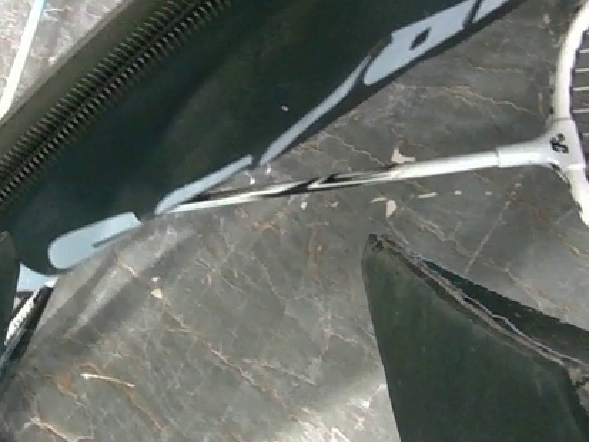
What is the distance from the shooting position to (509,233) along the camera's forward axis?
286mm

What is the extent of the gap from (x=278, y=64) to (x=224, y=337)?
18.8 cm

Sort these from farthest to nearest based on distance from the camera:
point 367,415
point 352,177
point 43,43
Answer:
1. point 43,43
2. point 352,177
3. point 367,415

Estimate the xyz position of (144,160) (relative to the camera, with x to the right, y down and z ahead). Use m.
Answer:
(-0.040, -0.016, 0.158)

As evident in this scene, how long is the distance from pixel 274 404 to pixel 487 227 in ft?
0.41

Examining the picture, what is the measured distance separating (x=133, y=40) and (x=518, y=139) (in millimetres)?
216

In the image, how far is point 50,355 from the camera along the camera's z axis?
33.8cm

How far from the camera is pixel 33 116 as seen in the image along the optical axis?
12.5 cm

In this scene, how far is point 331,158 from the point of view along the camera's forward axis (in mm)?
317

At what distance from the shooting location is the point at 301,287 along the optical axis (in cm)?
30.7

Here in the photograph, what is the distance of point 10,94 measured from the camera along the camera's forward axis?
0.37m

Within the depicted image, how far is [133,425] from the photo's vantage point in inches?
12.42

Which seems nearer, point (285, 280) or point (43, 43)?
point (285, 280)

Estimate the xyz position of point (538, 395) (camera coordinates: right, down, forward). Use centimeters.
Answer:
(2.9, 2.1, 8.1)

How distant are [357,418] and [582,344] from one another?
209mm

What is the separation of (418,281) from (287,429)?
7.73 inches

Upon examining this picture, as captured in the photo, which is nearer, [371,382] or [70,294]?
[371,382]

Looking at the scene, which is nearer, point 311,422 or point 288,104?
point 288,104

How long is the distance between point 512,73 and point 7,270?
0.25 meters

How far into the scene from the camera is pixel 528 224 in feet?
0.93

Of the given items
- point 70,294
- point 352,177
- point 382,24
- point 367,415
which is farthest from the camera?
point 70,294

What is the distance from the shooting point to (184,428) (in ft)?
1.01

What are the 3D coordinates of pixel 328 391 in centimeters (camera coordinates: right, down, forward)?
(1.4, 7.7, 29.2)
